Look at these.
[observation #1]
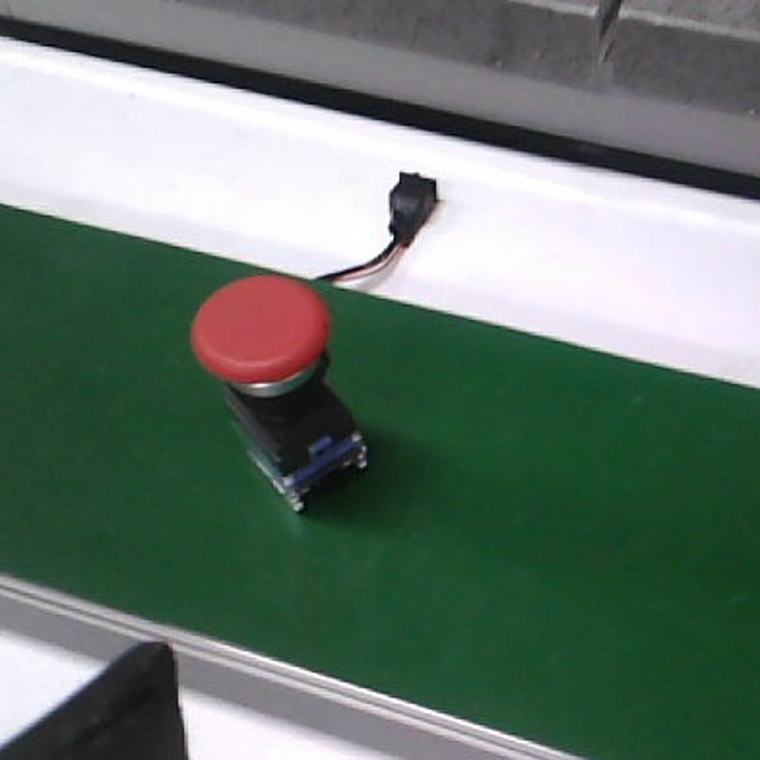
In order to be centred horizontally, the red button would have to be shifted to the right.
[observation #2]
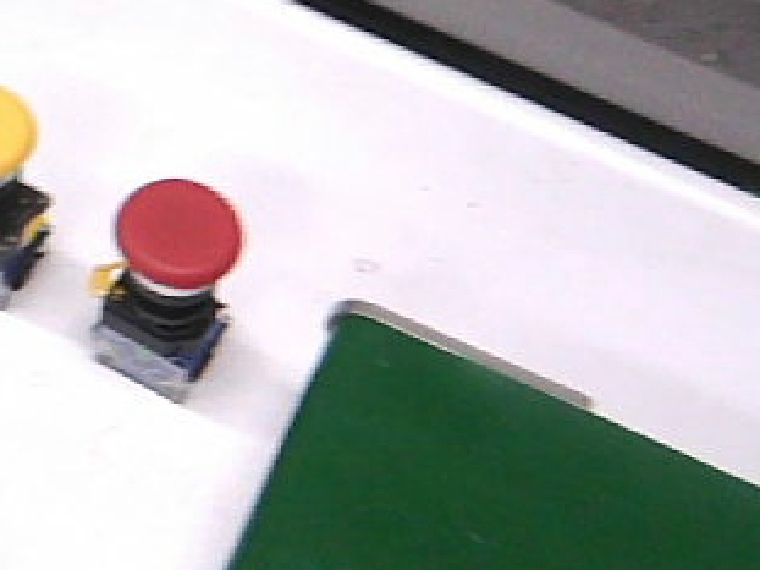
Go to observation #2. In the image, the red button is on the left.
